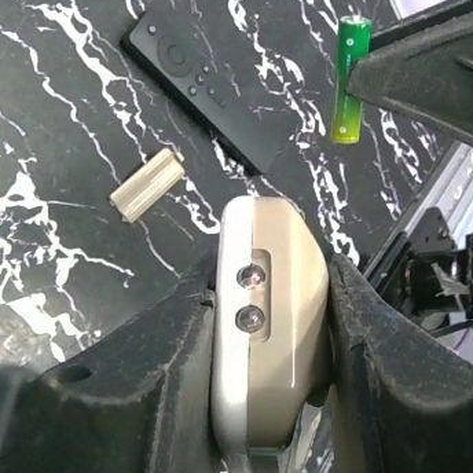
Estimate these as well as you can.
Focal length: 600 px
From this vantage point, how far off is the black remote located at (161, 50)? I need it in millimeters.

418 mm, roughly.

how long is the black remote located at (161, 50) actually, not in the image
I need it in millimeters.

Probably 151 mm.

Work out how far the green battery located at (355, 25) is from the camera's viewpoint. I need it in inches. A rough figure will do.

The camera is 7 in from the green battery located at (355, 25).

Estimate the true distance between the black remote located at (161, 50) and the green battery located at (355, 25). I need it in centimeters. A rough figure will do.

I get 26 cm.

